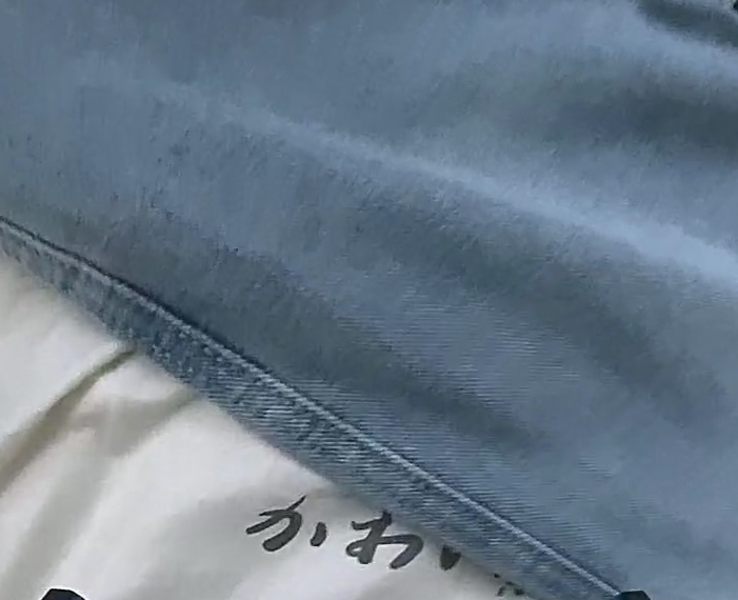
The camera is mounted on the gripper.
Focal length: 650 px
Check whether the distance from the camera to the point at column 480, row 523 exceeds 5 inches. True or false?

true

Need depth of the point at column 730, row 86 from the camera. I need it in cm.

22.6 centimeters, roughly.

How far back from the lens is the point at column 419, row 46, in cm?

Its depth is about 19.6 centimeters.

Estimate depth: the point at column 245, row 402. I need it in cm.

Around 16.1 centimeters.

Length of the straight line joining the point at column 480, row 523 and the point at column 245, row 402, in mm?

Roughly 75 millimeters in a straight line.

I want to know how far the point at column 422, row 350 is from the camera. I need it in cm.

The point at column 422, row 350 sits about 17.6 centimeters away.

